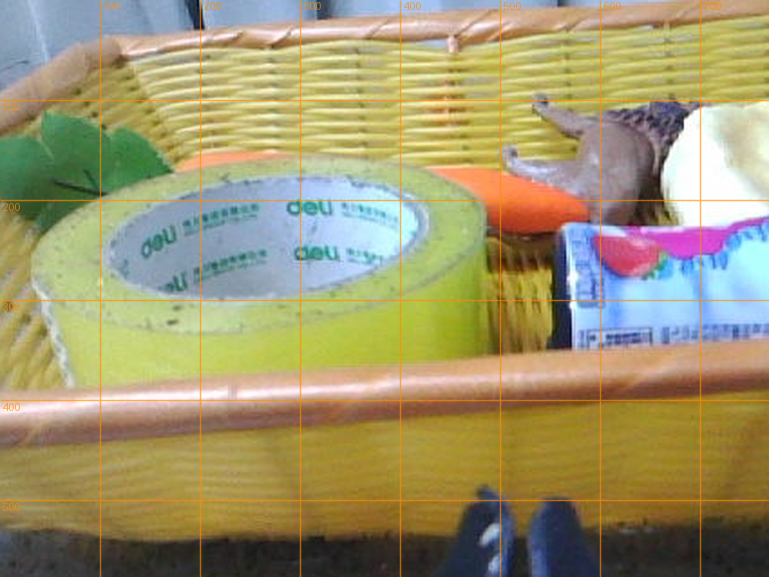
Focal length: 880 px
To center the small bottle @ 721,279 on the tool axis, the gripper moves 5.4 cm right and 0.3 cm up.
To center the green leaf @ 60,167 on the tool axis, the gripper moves 14.5 cm left and 1.6 cm up.
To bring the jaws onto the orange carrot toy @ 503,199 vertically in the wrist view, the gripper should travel 0.3 cm up.
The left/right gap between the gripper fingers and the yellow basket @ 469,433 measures 0.7 cm left.
